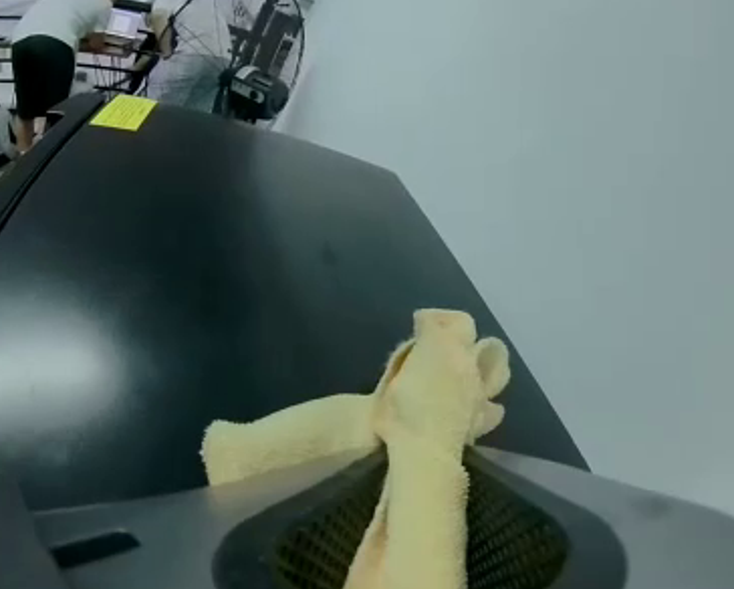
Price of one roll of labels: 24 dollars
Prompt: The spot at pixel 616,291 and the spot @ 422,400: which one is nearer to the camera?
Response: That would be the spot @ 422,400.

Prompt: Identify whichever of the spot at pixel 257,144 and the spot at pixel 208,501 lies farther from the camera.
Response: That's the spot at pixel 257,144.

Prompt: Looking at this photo, what's the depth of the spot at pixel 263,142?
Response: It's roughly 30.8 centimetres from the lens.

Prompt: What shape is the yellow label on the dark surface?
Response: Roughly rectangular

Prompt: Is the spot at pixel 353,228 located more distant from the camera compared to the spot at pixel 230,188?
Response: Yes.

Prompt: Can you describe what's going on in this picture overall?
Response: A pale yellow, fuzzy, towel-like object rests at the near edge of a dark surface, above a dark mesh-like patch. A plain pale area fills the right side. At the top left, a person in a light top and dark shorts is partly visible near some equipment and a wheel-like object.

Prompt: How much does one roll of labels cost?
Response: 24 dollars

